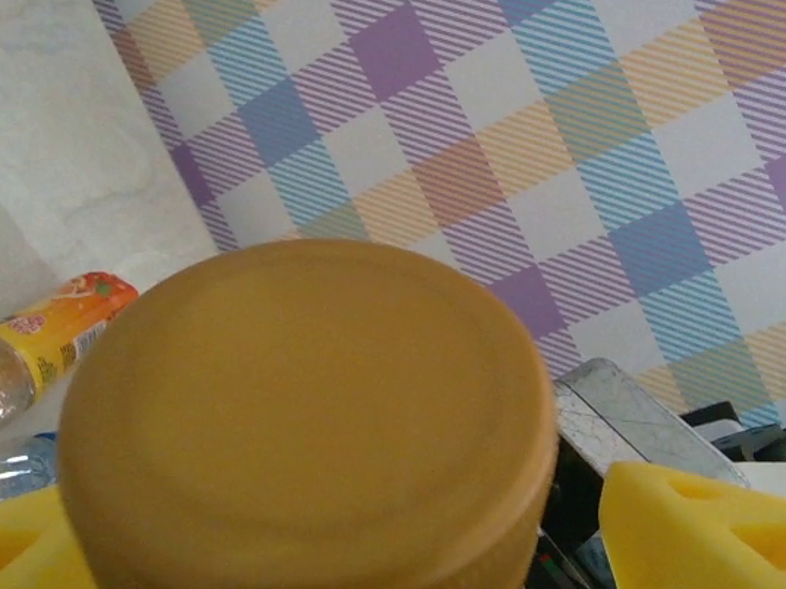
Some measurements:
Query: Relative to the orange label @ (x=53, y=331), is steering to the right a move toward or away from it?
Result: Away from.
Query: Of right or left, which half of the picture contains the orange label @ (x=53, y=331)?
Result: Left.
